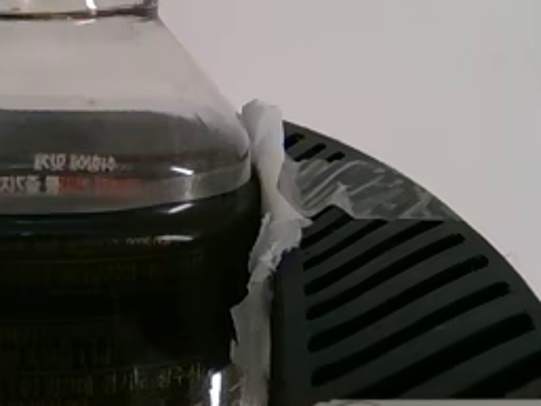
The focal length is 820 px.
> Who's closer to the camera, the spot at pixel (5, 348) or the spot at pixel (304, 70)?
The spot at pixel (5, 348)
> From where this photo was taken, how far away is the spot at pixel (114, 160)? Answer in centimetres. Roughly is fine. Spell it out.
Nine centimetres
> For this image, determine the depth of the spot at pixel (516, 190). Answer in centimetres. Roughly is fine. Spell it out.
Eighty-two centimetres
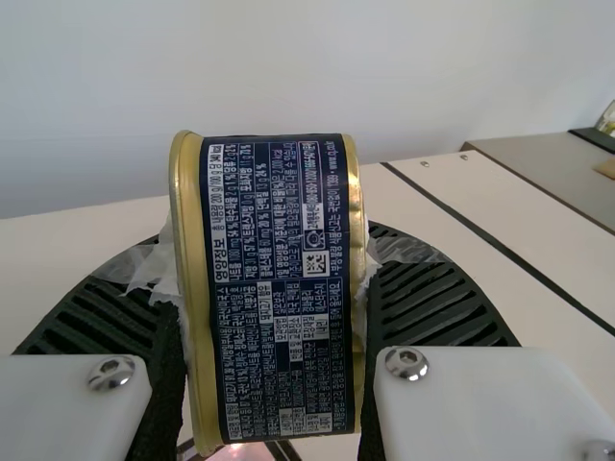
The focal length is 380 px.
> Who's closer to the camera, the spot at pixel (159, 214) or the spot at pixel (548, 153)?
The spot at pixel (159, 214)
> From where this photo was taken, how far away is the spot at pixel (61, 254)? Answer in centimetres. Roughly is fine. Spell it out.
Twenty-five centimetres
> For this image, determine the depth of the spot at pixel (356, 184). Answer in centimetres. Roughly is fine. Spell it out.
Ten centimetres
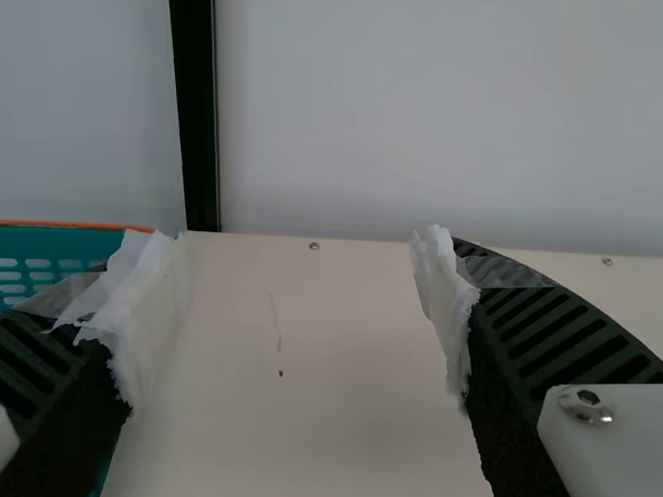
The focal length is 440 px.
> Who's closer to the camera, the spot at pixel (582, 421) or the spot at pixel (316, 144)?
The spot at pixel (582, 421)
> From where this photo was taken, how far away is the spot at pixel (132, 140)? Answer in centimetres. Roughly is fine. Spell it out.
Fifty-six centimetres
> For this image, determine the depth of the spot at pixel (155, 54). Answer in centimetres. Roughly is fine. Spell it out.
Fifty centimetres
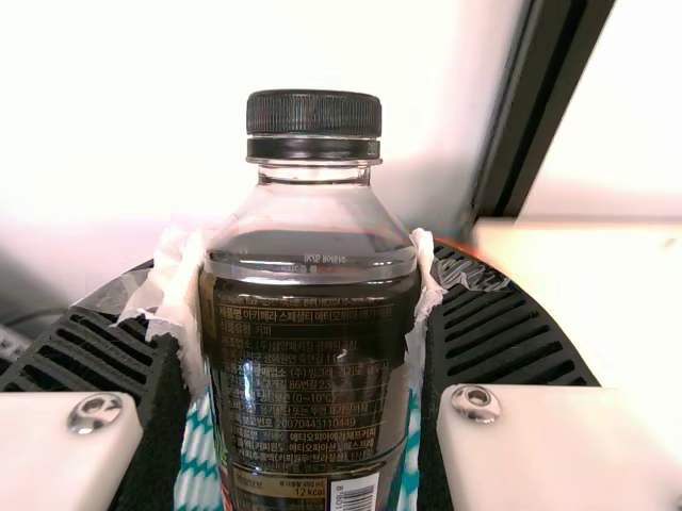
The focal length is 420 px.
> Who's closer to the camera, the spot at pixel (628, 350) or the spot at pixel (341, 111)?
The spot at pixel (341, 111)
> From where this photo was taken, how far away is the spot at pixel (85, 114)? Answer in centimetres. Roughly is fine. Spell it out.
Forty centimetres
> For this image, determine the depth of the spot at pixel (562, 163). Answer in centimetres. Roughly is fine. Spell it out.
Forty centimetres
